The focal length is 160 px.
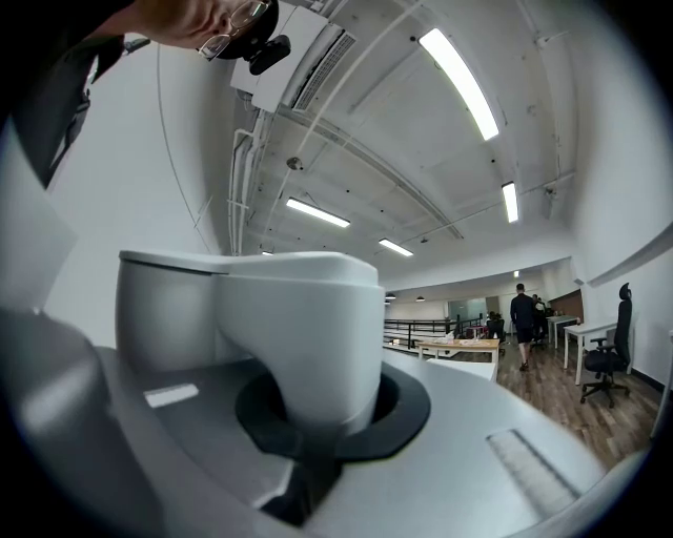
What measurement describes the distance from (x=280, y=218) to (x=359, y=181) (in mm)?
2531

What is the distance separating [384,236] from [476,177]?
9.752ft

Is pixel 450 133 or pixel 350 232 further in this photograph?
pixel 350 232

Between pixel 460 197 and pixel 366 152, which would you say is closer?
pixel 366 152

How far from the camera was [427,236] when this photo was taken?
430.8cm

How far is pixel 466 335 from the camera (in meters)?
4.173

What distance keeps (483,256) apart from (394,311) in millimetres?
4179

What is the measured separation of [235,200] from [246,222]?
6.902 ft

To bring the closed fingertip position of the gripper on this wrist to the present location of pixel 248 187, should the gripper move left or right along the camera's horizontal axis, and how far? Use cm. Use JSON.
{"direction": "left", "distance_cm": 157.1}

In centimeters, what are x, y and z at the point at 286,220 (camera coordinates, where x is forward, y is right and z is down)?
(429.9, -152.9, -128.5)

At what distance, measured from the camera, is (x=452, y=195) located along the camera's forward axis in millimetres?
2543

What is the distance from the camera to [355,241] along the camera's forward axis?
5239 mm

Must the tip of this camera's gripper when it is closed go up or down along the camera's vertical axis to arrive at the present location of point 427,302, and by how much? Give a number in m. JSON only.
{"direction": "down", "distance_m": 1.485}

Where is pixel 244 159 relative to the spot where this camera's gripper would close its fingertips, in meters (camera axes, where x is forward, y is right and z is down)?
(1.405, -1.132, -1.317)

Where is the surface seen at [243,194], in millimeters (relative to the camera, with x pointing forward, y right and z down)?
(2056, -1455, -1058)

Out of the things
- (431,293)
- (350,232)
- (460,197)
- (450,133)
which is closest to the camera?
(450,133)

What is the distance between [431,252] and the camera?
4543mm

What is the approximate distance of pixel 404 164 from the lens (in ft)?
6.971

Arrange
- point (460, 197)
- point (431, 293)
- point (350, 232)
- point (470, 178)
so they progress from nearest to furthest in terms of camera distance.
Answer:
point (470, 178) → point (460, 197) → point (350, 232) → point (431, 293)

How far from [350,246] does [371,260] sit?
1374 millimetres

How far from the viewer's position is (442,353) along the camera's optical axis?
360.0 cm

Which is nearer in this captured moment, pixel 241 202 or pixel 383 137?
pixel 383 137

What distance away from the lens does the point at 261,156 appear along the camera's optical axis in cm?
185.2

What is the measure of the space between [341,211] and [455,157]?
2.619 meters

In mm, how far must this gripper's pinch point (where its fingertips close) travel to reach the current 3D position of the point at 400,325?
6470

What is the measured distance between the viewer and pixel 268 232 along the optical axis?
5.108 meters

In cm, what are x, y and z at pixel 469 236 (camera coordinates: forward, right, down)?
(361.6, 355.0, -77.5)
